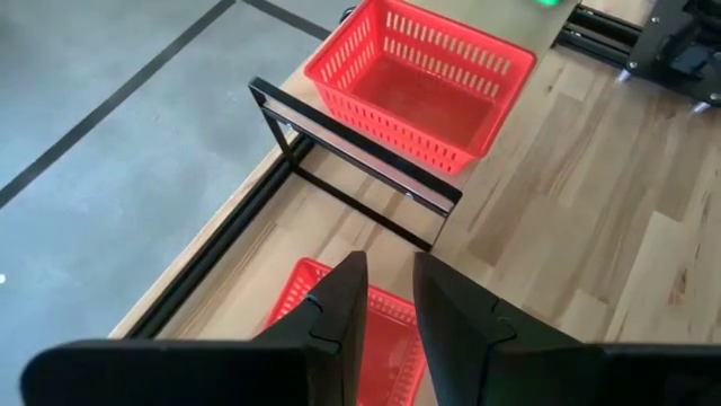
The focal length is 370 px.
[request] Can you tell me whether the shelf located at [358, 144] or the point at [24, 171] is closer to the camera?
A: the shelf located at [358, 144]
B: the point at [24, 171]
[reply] A
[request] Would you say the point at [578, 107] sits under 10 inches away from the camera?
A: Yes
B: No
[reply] B
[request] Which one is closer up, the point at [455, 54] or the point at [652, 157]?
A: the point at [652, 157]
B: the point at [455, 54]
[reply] B
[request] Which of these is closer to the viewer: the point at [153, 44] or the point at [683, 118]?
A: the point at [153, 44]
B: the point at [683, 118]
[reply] B
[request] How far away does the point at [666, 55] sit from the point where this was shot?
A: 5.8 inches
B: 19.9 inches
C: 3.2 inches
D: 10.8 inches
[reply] B
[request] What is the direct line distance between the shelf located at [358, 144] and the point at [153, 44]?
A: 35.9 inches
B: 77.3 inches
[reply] B
